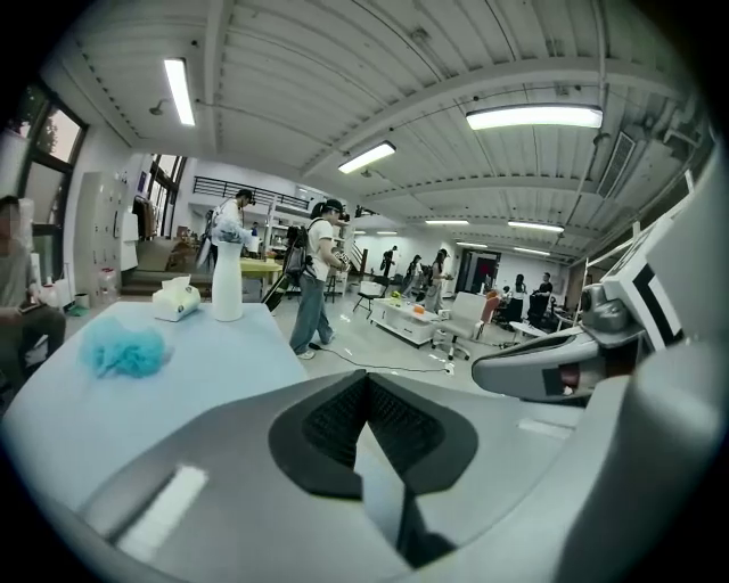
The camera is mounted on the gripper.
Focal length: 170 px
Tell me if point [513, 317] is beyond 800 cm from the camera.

No

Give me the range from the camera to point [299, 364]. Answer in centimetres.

34.3 cm

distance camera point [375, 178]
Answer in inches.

139.4 in

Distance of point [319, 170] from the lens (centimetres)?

343.1 cm

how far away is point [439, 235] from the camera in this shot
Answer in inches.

201.2 in

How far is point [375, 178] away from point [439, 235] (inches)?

109.9 in

